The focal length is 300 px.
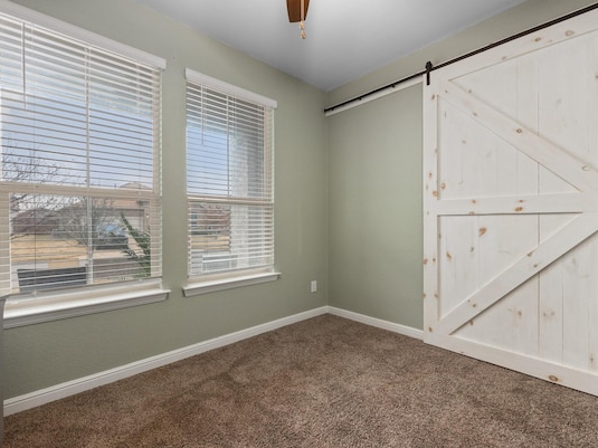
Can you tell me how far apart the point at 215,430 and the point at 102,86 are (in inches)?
89.5

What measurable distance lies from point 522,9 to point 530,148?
3.34 ft

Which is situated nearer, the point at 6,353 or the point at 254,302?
the point at 6,353

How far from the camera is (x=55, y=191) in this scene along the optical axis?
1954 millimetres

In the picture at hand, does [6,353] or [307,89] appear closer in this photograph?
[6,353]

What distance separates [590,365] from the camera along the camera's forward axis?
1.81m

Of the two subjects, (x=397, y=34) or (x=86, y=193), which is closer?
(x=86, y=193)

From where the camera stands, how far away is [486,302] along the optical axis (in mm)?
2280

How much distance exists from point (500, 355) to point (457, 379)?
1.47ft

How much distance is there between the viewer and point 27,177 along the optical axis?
1.88m

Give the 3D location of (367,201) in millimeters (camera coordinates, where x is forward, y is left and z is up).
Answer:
(3169, -730, 236)

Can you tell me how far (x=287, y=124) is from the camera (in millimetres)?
3197

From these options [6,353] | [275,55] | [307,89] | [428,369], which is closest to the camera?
[6,353]

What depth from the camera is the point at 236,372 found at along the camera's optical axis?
7.37ft

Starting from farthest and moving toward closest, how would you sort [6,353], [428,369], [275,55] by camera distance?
1. [275,55]
2. [428,369]
3. [6,353]

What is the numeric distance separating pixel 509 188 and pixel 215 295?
8.25 ft

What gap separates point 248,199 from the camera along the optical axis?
2.93 meters

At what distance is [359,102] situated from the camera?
3.20m

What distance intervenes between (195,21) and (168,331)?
245 cm

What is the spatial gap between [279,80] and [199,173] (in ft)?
4.41

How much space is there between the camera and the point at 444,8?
7.19 ft

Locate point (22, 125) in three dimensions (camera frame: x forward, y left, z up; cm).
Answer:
(186, 160, 57)

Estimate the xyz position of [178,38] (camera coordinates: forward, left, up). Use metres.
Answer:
(2.46, 0.95, 1.47)
